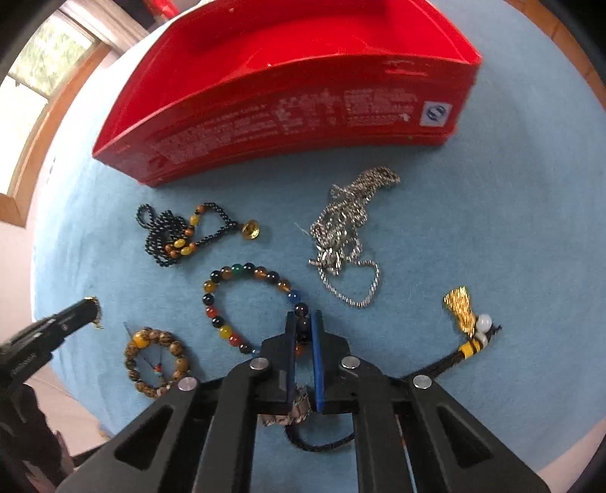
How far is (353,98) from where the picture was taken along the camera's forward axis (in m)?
0.088

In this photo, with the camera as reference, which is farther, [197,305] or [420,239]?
[197,305]

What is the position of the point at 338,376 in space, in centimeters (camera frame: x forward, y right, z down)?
(7.5, 1.2, 4.2)

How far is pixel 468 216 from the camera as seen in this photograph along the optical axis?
109mm

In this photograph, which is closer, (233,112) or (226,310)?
(233,112)

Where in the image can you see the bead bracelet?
(242,303)

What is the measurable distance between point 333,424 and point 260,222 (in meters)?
0.131

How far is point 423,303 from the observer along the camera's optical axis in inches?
4.38

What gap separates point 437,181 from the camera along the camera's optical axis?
116 mm

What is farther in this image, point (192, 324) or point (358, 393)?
point (192, 324)

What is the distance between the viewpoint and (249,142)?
12.2 cm

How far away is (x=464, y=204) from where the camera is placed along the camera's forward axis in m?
0.111

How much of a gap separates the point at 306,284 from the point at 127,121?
20.1 cm

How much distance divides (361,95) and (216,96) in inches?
2.63

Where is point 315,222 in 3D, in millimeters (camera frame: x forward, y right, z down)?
(129, 6, -20)

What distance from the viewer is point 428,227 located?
11.5 cm

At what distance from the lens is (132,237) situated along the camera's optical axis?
16.4cm

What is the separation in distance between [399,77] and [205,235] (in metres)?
0.143
